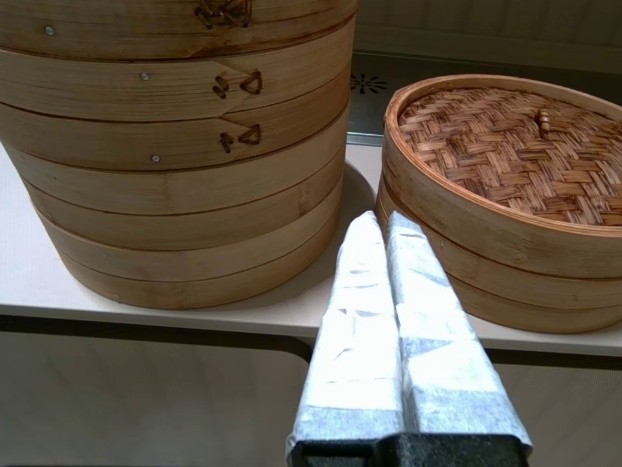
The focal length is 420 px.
Input: How far back from the lens is the low steamer at pixel x=545, y=292?
(A) 14.1 centimeters
(B) 28.3 centimeters
Output: (B)
Input: How far back from the lens is the spot at x=83, y=72?
(A) 19.4 centimeters
(B) 13.7 centimeters
(C) 39.2 centimeters
(D) 27.6 centimeters
Output: (A)
Input: How far back from the lens is the spot at x=319, y=252?
(A) 16.5 centimeters
(B) 163.0 centimeters
(C) 76.0 centimeters
(D) 35.5 centimeters
Output: (D)
Input: How far back from the lens is the spot at x=147, y=318?
(A) 44.3 centimeters
(B) 30.8 centimeters
Output: (B)
Input: How far back from the lens is the spot at x=223, y=181?
(A) 14.6 centimeters
(B) 8.6 centimeters
(C) 24.8 centimeters
(D) 5.1 centimeters
Output: (C)
Input: How far back from the lens is the spot at x=4, y=56?
(A) 19.3 centimeters
(B) 13.1 centimeters
Output: (A)
Input: what is distance between the spot at x=47, y=131 and the low steamer at pixel x=545, y=292
(A) 31.6 centimeters
(B) 14.6 centimeters
Output: (A)
